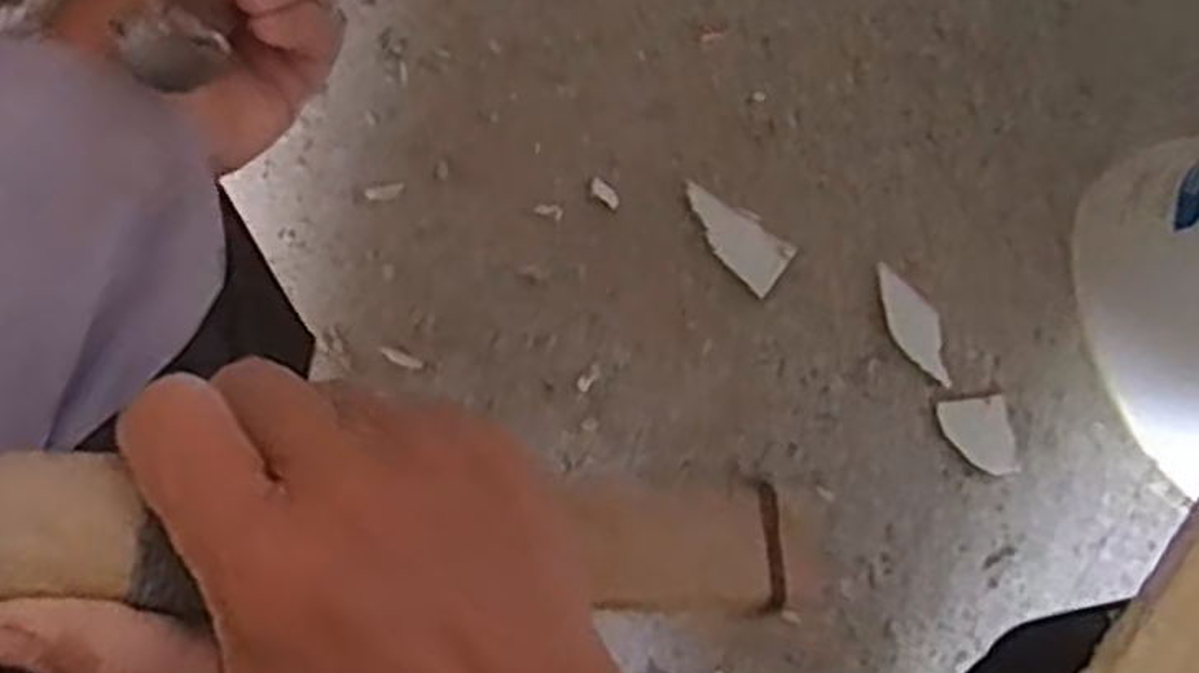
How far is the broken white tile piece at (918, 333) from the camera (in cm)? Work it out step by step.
Edges: (878, 263), (950, 387)
Actual size ≈ 8.1 cm
Apparent size = √((950 − 878)² + (387 − 263)²) = 143 px
Focal length ≈ 1130 px
Depth = focal length × actual size / apparent size = 1130 × 8.1 / 143 = 64.0 cm
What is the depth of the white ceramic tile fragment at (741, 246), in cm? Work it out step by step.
Edges: (685, 184), (790, 263)
Actual size ≈ 7.5 cm
Apparent size = √((790 − 685)² + (263 − 184)²) = 131 px
Depth = focal length × actual size / apparent size = 1130 × 7.5 / 131 = 64.7 cm
